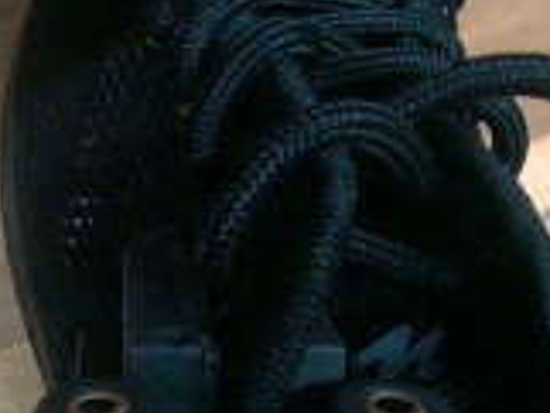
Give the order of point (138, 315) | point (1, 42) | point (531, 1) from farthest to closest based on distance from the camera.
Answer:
1. point (531, 1)
2. point (1, 42)
3. point (138, 315)

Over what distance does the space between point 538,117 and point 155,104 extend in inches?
5.65

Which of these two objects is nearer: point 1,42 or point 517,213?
point 517,213

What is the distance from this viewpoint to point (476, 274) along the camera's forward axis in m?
0.101

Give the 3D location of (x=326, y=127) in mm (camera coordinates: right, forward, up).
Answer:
(6, 93, 9)

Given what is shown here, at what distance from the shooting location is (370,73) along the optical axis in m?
0.106

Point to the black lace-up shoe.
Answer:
[295, 162]

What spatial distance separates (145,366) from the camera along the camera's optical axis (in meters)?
0.078

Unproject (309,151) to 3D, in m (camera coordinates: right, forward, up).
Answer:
(0.004, 0.093, 0.006)

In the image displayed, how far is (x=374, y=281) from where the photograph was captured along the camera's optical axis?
10.1cm

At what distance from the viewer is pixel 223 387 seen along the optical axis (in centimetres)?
8.3

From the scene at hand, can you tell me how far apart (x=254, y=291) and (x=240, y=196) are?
0.038 ft

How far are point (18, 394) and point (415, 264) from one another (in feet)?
0.355

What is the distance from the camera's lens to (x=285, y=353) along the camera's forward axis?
81 mm

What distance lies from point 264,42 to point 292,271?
0.035 meters

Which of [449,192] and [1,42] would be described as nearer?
[449,192]

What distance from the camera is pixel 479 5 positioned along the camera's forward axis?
9.88 inches

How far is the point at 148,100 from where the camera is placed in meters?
0.124
